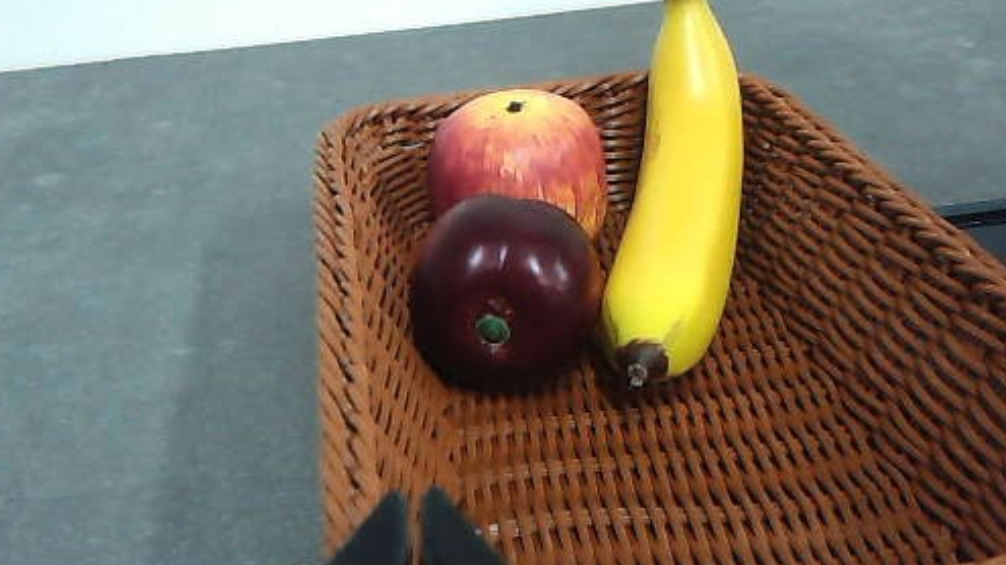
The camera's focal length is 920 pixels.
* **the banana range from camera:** 29.6 centimeters
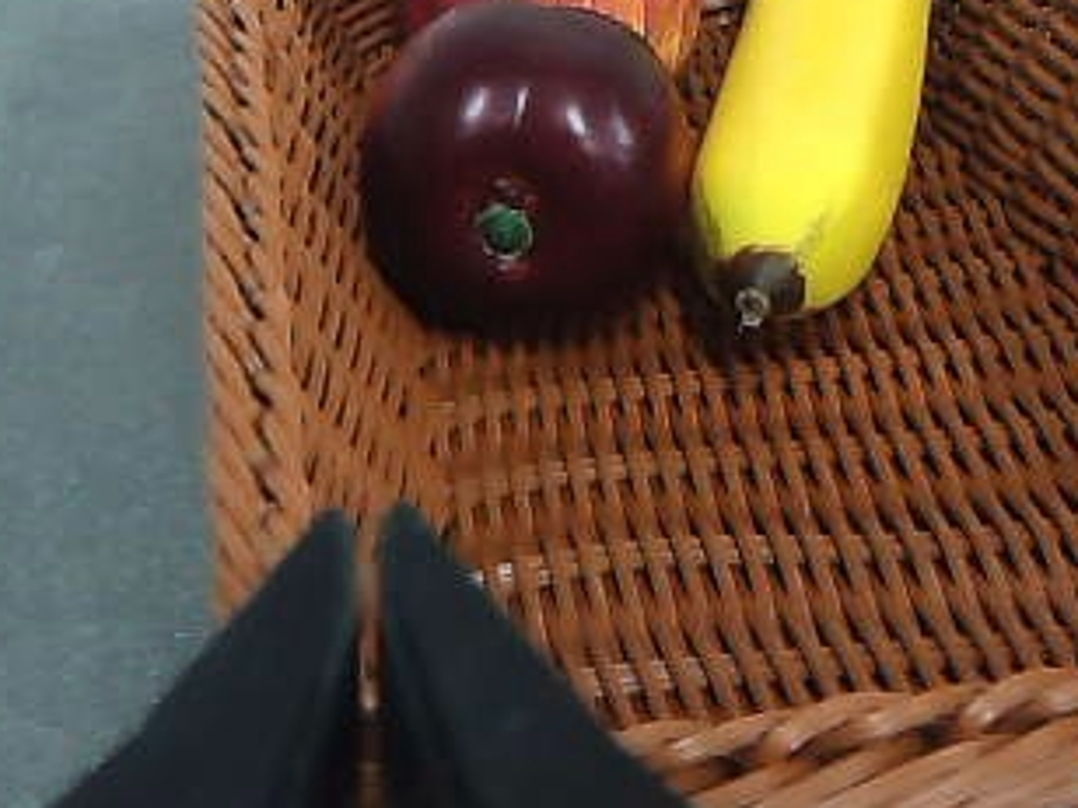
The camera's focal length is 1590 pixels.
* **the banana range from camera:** 29.6 centimeters
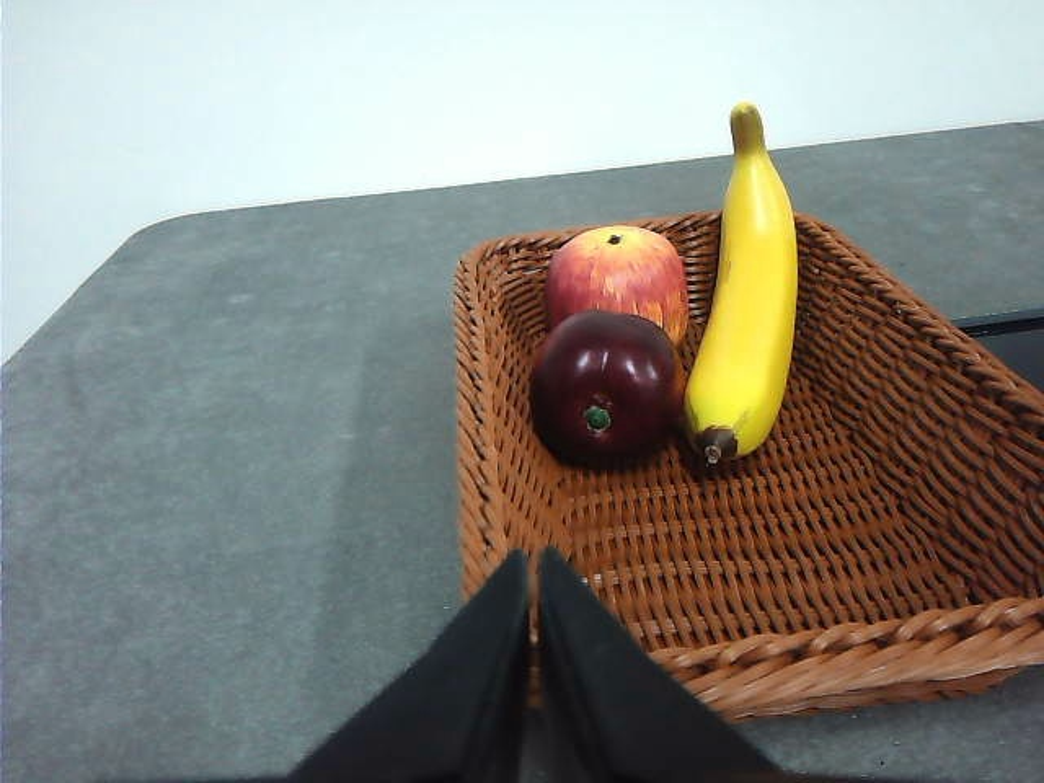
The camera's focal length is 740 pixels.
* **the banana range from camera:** 29.6 centimeters
